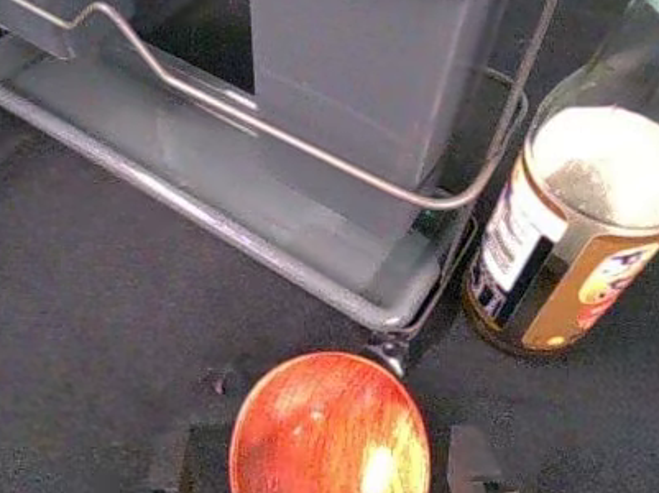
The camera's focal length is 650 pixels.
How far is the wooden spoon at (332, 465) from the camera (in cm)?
19.2
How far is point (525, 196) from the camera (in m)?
0.18
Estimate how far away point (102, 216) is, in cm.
26.3
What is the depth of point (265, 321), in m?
0.24
